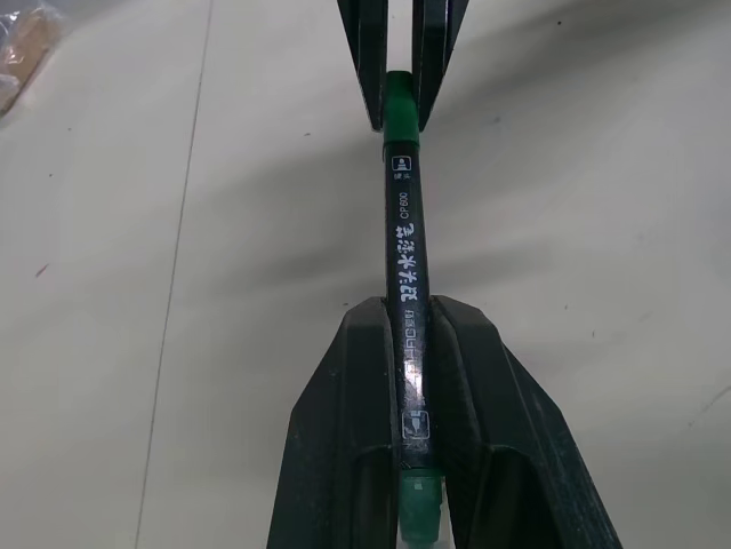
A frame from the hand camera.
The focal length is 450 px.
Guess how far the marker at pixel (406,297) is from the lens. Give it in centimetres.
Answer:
9.2
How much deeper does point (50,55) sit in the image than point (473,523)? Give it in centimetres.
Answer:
38.7
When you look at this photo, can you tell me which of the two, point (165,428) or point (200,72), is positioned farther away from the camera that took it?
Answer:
point (200,72)
